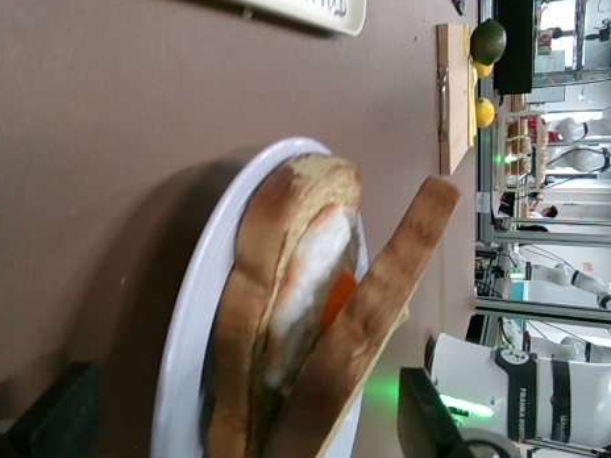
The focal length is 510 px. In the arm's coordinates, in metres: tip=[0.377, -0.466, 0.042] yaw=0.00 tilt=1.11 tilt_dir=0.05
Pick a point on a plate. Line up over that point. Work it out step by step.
Plate: pixel (179, 423)
Spot straight below the gripper: (191, 383)
Gap right in the picture ≈ -0.009 m
Gap up in the picture ≈ -0.010 m
Picture right, in the arm's axes = (cos(yaw), sin(yaw)) = (cos(0.00), sin(0.00)) = (1.000, 0.000)
Picture up, in the arm's axes = (-sin(yaw), cos(yaw)) = (0.000, 1.000)
Move = gap right * picture right + gap up * picture up = -0.009 * (1.000, 0.000) + (-0.010) * (0.000, 1.000) = (-0.009, -0.010) m
New position = tip + move = (0.377, -0.466) + (-0.009, -0.010) = (0.368, -0.476) m
Distance to move = sqrt((-0.009)^2 + (-0.010)^2) = 0.013 m
Already lined up (within 0.02 m)? 0.013 < 0.02, so yes
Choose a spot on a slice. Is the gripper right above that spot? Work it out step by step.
Slice: pixel (296, 215)
Spot straight below the gripper: (191, 383)
Gap right in the picture ≈ 0.040 m
Gap up in the picture ≈ 0.056 m
Picture right, in the arm's axes = (cos(yaw), sin(yaw)) = (cos(0.00), sin(0.00)) = (1.000, 0.000)
Picture up, in the arm's axes = (-sin(yaw), cos(yaw)) = (0.000, 1.000)
Move = gap right * picture right + gap up * picture up = 0.040 * (1.000, 0.000) + 0.056 * (0.000, 1.000) = (0.040, 0.056) m
New position = tip + move = (0.377, -0.466) + (0.040, 0.056) = (0.417, -0.410) m
Distance to move = sqrt(0.040^2 + 0.056^2) = 0.069 m
Lined up (within 0.02 m)? 0.069 >= 0.02, so no
